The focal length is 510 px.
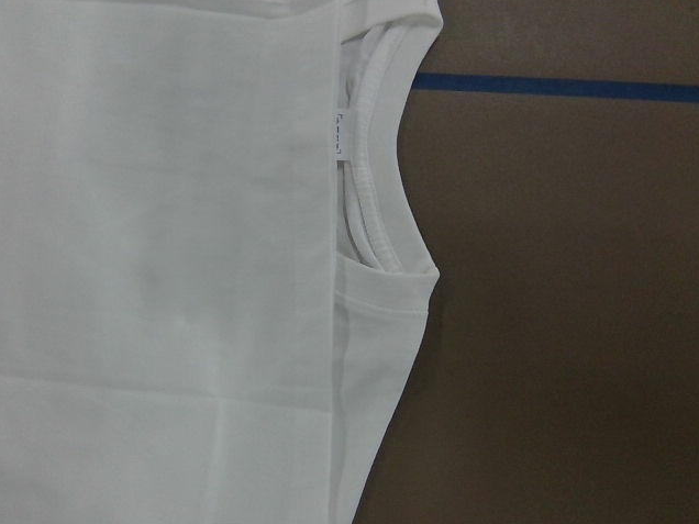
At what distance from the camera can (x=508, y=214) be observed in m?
0.285

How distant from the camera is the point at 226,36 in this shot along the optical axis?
0.301m

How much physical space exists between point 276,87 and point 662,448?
0.957 feet

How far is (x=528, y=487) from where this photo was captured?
271mm

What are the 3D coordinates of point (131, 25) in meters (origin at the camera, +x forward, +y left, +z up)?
(0.305, 0.131, 0.142)

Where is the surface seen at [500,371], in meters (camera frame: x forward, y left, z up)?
(0.277, -0.082, -0.060)

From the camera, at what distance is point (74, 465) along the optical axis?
0.931 feet

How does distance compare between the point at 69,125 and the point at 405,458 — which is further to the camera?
the point at 69,125

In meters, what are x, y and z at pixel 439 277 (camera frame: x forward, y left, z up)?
(0.280, -0.049, -0.008)

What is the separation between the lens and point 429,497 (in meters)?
0.273

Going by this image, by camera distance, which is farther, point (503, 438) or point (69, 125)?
point (69, 125)

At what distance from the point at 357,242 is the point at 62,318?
0.176 m

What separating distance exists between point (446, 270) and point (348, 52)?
13.9 centimetres

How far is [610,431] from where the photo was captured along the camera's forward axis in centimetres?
27.2

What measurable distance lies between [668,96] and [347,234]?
0.199 m

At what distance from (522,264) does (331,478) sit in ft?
0.516

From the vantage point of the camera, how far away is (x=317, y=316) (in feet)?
0.931

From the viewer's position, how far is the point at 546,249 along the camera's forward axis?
28.2 cm

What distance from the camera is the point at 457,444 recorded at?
0.901ft

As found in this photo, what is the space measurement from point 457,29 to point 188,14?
0.160 m
